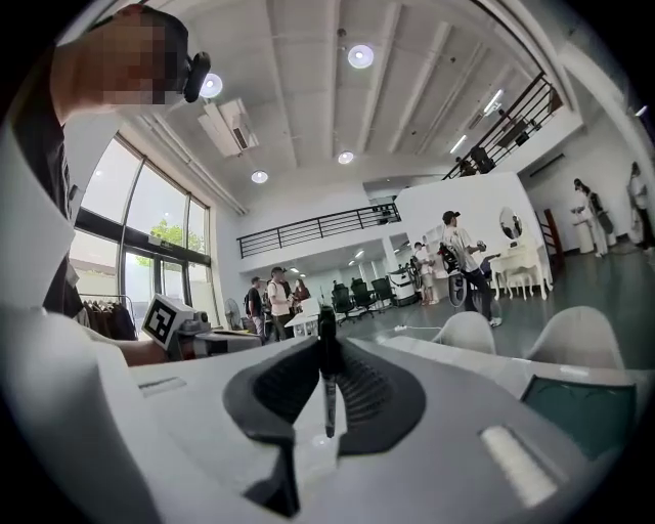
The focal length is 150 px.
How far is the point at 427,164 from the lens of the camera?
6.313 metres

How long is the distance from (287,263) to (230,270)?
196.8 cm

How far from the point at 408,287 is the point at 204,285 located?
6110 millimetres

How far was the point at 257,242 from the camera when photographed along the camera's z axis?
5487mm

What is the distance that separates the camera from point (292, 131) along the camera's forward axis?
4367 millimetres

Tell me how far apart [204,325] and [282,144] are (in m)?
6.403

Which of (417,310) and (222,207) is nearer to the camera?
(417,310)

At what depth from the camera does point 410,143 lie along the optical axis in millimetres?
5665

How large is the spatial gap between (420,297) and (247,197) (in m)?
7.597

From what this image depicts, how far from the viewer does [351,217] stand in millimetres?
5725

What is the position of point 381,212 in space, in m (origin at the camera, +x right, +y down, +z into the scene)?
(2.143, -2.002, 5.983)

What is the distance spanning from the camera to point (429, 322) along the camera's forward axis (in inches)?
101.77

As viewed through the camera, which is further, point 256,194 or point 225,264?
point 256,194

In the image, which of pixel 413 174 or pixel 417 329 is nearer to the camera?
pixel 417 329

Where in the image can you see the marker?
[328,383]

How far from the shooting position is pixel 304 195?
19.156 ft

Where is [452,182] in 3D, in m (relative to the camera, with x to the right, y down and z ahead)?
(3.016, -1.912, 2.910)

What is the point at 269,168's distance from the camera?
18.114 ft
